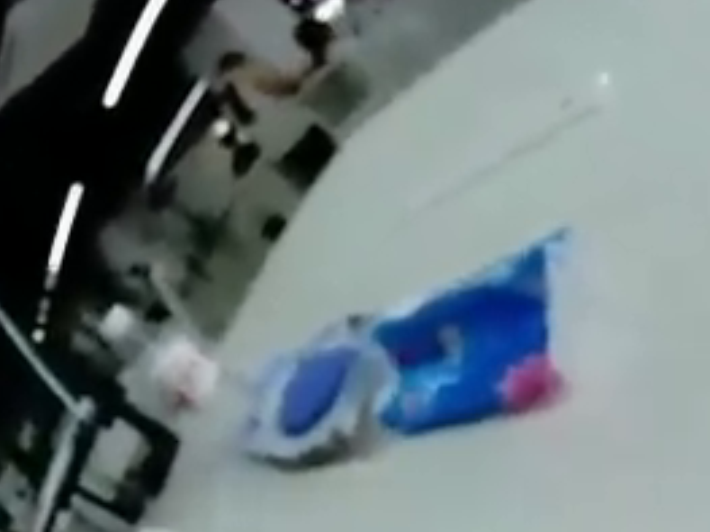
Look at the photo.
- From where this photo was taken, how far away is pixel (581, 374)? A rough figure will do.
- 23 cm
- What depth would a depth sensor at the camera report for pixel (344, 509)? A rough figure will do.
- 31 cm
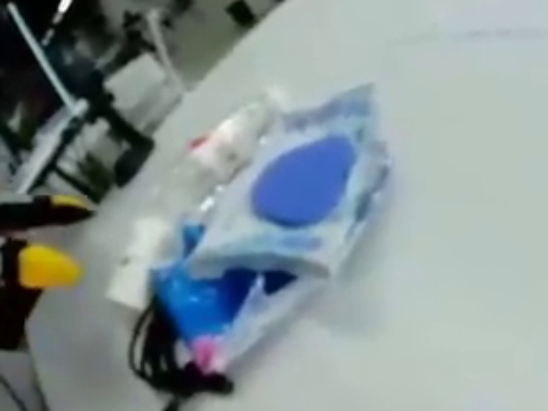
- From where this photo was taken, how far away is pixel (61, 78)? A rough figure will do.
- 61 cm
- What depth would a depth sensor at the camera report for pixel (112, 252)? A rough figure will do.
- 50 cm
